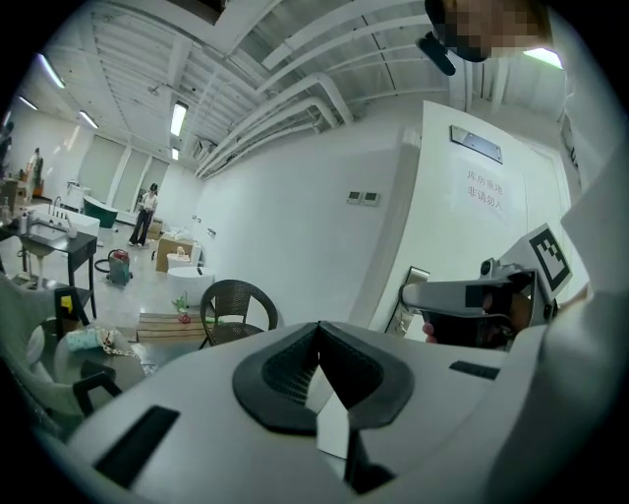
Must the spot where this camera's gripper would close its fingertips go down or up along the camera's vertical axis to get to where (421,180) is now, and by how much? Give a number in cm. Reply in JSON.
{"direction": "up", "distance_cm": 31.6}

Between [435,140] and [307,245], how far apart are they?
965 millimetres

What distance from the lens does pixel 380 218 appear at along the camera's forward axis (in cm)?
80.1

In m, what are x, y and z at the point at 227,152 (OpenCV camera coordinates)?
(-1.662, -1.844, 2.274)

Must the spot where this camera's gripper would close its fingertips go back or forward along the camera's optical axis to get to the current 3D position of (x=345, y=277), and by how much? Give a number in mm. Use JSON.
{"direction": "forward", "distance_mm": 739}

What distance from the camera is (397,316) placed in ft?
1.433

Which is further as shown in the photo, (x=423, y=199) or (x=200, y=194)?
(x=200, y=194)

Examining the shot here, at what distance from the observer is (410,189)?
72.1cm

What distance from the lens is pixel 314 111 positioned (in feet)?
3.754

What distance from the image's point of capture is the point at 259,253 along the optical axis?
140.5cm

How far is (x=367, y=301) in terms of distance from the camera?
0.724m

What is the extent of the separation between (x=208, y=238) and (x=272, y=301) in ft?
7.587

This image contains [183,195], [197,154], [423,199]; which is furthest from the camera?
[183,195]

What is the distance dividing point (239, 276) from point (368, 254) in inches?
55.81

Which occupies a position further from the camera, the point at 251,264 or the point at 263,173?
the point at 263,173

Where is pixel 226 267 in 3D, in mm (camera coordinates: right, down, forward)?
(-1201, 242, 1828)

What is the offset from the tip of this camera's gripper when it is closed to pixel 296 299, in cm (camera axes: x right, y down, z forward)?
(-14.4, 30.5, 91.0)

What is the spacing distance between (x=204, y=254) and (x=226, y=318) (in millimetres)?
2155

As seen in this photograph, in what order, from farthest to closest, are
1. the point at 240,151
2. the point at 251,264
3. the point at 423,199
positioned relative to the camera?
the point at 240,151 → the point at 251,264 → the point at 423,199

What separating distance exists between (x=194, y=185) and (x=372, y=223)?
5687mm

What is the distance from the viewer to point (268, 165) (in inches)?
69.18

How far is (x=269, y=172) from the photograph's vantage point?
66.75 inches

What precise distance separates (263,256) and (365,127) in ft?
4.784

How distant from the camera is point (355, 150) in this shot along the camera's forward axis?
1.011 m

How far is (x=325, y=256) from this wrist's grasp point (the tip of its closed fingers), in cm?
85.0

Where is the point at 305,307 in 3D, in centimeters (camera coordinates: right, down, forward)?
(-6.9, 39.2, 96.0)

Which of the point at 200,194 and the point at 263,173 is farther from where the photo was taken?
the point at 200,194
